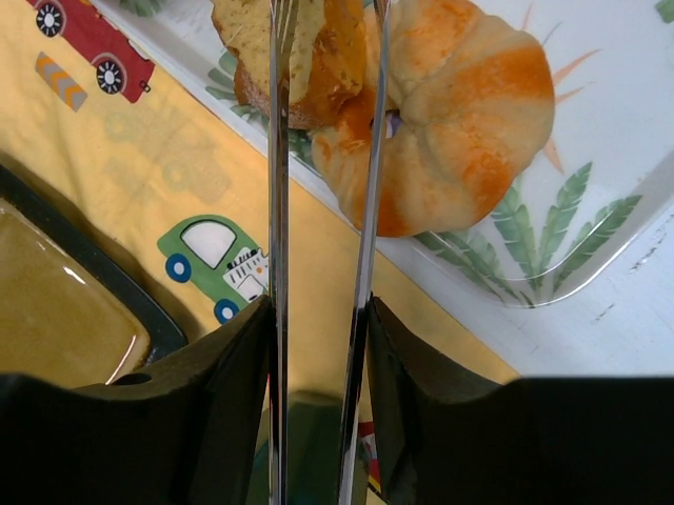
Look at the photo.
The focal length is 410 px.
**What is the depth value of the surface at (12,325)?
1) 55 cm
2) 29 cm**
2

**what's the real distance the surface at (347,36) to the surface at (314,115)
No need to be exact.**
3 cm

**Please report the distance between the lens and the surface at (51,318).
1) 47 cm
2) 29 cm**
2

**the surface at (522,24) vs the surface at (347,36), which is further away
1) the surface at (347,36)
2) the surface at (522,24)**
2

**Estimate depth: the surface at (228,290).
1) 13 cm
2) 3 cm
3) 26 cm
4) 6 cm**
3

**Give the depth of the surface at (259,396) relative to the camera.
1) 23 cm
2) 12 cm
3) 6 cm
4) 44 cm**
2

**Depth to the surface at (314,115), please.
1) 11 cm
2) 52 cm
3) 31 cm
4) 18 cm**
4

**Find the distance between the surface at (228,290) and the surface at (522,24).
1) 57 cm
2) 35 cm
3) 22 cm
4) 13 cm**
3

